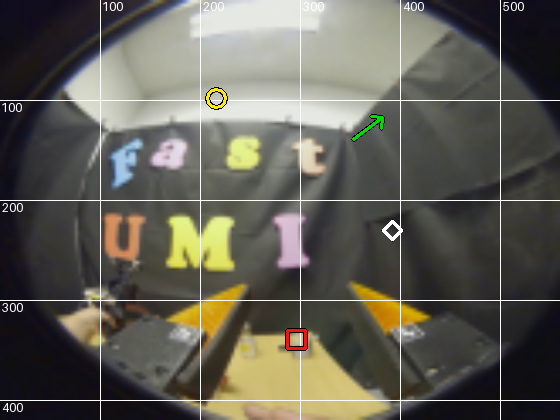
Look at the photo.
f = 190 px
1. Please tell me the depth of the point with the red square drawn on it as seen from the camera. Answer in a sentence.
Measured from the camera, the point with the red square drawn on it is 542 millimetres away.
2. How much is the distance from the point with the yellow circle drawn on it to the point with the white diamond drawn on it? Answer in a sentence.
The estimated distance from the point with the white diamond drawn on it to the point with the yellow circle drawn on it is 1750 millimetres.
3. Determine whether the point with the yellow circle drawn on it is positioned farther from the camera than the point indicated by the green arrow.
Yes
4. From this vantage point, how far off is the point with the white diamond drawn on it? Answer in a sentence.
The distance from the camera to the point with the white diamond drawn on it is 755 millimetres.
